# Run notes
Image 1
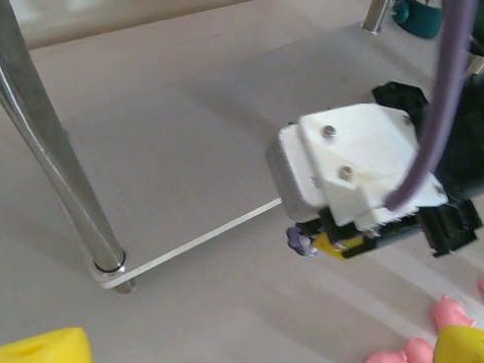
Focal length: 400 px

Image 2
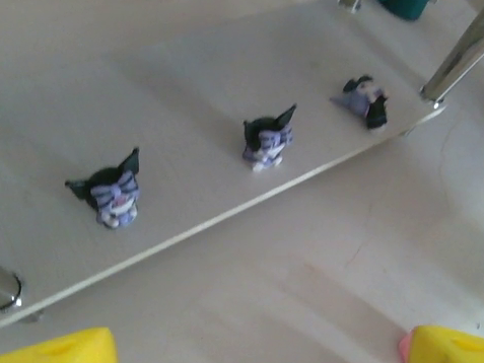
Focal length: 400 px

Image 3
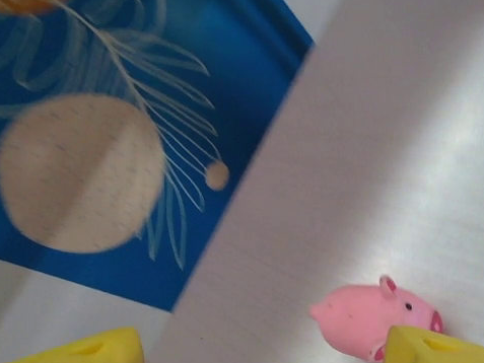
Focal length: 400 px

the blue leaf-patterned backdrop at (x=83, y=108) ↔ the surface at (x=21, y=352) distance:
27 centimeters.
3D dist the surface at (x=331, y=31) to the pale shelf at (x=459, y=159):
15 centimeters.
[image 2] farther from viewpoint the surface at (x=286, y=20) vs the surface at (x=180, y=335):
The surface at (x=286, y=20).
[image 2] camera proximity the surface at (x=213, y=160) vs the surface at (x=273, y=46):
The surface at (x=213, y=160).
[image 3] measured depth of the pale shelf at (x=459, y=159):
18 centimeters.
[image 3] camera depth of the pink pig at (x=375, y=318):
15 centimeters.
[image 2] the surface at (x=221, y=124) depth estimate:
38 centimeters.
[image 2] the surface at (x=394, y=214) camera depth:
45 centimeters.
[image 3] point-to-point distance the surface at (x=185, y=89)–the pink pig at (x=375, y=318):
37 centimeters.
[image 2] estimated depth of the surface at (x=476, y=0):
74 centimeters.
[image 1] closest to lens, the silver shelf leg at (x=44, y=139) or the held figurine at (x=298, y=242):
The silver shelf leg.
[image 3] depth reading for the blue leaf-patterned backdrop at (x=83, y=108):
40 centimeters.
